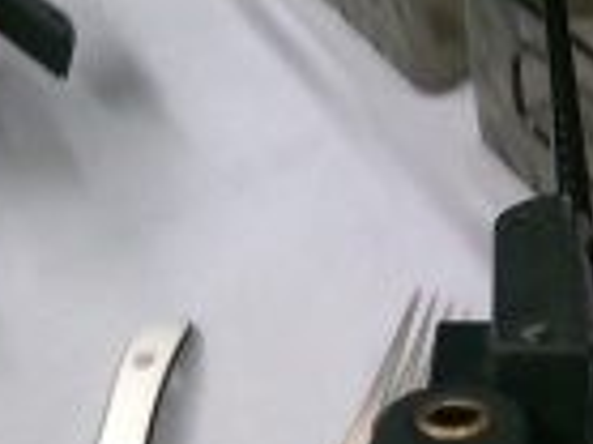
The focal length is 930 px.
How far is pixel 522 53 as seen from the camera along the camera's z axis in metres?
0.255

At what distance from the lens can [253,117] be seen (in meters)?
0.358

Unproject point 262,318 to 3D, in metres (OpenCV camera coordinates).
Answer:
(-0.009, 0.029, 0.290)

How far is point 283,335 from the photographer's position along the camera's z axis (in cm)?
28.3

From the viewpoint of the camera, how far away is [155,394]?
26.5 cm

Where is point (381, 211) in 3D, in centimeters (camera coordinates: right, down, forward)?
(2.9, -0.4, 30.8)

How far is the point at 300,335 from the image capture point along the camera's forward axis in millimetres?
281

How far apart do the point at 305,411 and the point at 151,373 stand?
0.143ft

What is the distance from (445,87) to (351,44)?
0.169 ft

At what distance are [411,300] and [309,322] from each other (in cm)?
3.2

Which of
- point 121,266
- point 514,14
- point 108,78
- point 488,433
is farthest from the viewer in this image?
point 108,78

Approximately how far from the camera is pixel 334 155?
1.090 ft

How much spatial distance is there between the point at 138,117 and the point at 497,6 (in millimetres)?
165

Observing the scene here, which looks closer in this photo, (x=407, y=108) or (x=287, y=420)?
(x=287, y=420)

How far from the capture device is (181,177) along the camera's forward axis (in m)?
0.344

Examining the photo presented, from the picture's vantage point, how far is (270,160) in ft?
1.112

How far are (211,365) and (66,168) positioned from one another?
11.7 centimetres

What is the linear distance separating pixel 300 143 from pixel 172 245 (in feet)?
0.192

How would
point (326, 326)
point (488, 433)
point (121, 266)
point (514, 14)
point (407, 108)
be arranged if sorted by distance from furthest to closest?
point (407, 108)
point (121, 266)
point (326, 326)
point (514, 14)
point (488, 433)

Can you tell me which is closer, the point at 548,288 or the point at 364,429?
the point at 548,288

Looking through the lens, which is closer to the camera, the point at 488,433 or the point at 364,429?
the point at 488,433

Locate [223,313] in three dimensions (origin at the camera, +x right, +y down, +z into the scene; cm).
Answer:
(-2.0, 2.8, 29.5)

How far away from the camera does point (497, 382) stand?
2.90 inches
